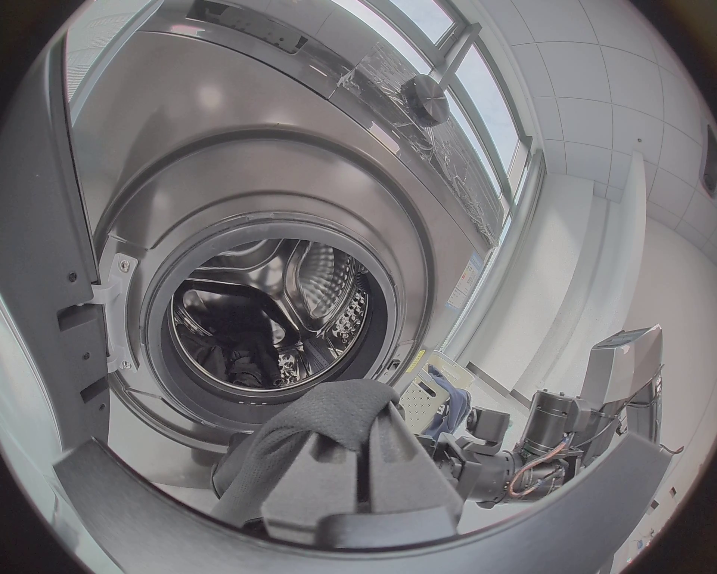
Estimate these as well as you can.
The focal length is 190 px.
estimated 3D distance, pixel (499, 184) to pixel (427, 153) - 225 centimetres
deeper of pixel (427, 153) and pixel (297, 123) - pixel (427, 153)
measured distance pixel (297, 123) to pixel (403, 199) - 13 centimetres
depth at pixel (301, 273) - 49 centimetres
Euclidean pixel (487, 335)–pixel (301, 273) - 227 centimetres
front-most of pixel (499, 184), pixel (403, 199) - pixel (403, 199)
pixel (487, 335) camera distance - 194 centimetres
